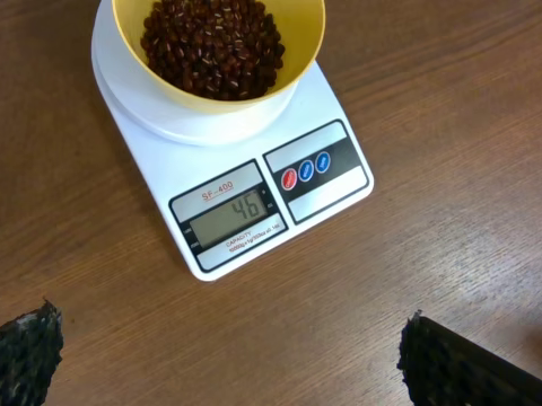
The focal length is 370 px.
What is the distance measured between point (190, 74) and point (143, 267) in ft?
0.438

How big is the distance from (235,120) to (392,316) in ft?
0.623

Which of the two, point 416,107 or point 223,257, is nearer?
point 223,257

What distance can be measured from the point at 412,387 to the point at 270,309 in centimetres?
17.5

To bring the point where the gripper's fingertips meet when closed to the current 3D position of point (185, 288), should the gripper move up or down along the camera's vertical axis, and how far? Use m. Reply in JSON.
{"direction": "down", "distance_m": 0.026}

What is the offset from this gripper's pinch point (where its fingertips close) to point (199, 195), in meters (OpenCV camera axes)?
(-0.039, -0.039, 0.150)

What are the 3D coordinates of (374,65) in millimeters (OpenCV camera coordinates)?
(87, -116, 319)

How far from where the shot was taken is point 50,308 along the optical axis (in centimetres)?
23.1

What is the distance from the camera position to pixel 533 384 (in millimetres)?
66

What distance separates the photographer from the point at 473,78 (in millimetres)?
342

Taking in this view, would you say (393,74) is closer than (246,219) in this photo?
No

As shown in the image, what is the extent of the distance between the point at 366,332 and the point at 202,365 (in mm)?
124

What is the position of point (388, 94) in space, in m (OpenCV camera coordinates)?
(0.098, -0.092, 0.318)

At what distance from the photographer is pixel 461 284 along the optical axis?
30.9 centimetres

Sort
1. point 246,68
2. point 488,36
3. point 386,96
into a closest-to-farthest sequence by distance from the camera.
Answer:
point 246,68 → point 386,96 → point 488,36

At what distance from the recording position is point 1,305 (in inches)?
8.80

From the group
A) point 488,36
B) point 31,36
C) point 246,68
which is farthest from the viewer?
point 488,36

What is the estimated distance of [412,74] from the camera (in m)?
0.327

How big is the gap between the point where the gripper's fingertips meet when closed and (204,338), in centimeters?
17.4

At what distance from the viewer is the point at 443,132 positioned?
326 mm

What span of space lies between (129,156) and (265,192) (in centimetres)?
10.2

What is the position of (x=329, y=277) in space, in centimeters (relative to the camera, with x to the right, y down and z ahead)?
(4.3, 5.7, 28.2)

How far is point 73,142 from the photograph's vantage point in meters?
0.249

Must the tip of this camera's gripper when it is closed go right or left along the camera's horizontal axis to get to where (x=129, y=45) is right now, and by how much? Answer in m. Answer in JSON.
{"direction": "left", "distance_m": 0.063}

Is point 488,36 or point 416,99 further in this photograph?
point 488,36

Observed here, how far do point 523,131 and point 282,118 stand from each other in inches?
9.09

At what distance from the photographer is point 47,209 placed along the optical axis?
0.239 metres
